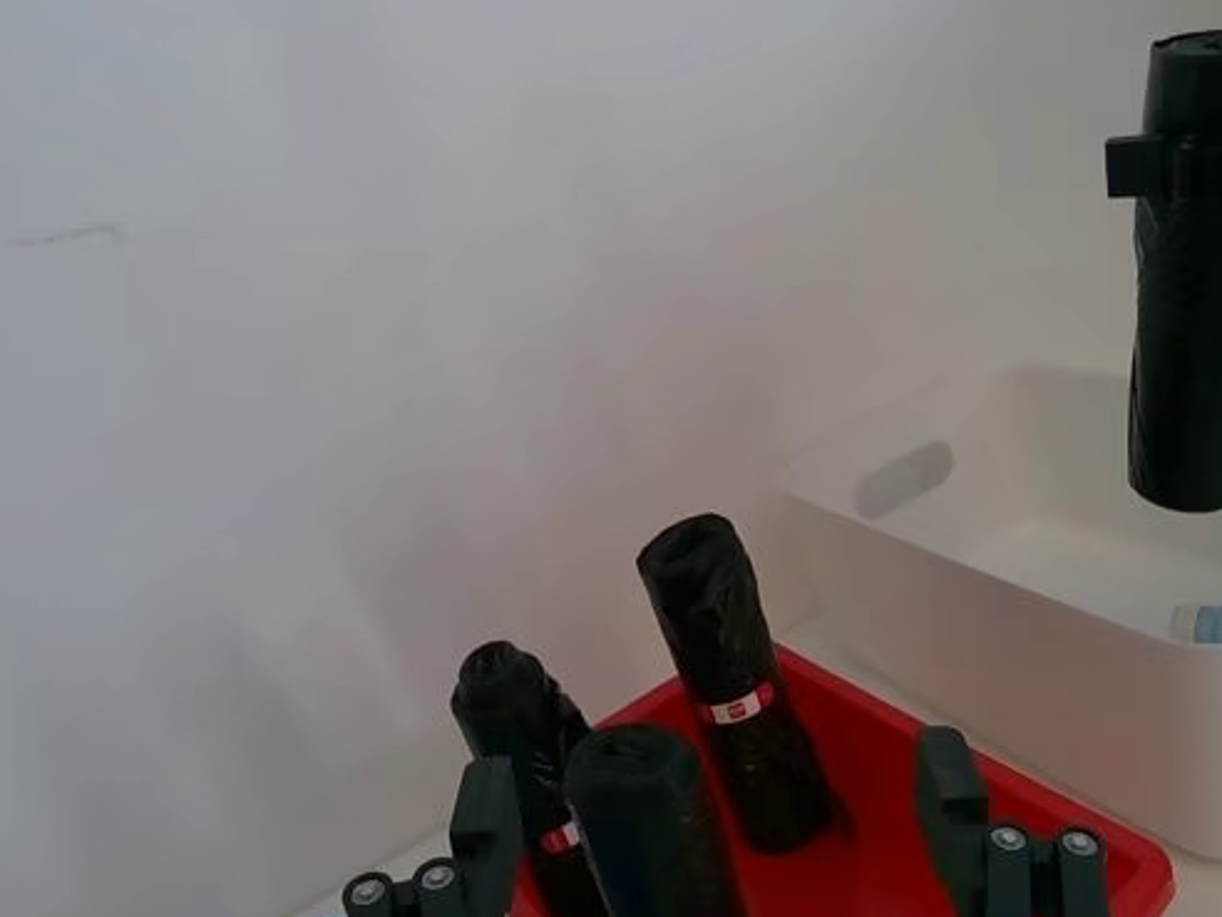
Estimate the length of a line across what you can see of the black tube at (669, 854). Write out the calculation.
Real span ≈ 3.7 cm
Edge pixels: (598, 880), (720, 837)
Span in pixels = √((720 - 598)² + (880 - 837)²) = 129 px
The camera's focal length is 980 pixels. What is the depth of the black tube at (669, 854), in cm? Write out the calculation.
Distance from the camera = focal length · real span / span in pixels = 980 · 3.7 / 129 = 28.1 cm
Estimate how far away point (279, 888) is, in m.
0.498
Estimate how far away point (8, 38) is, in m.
0.396
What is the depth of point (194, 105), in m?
0.432
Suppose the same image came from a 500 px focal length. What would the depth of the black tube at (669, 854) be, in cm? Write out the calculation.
Distance from the camera = focal length · real span / span in pixels = 500 · 3.7 / 129 = 14.3 cm
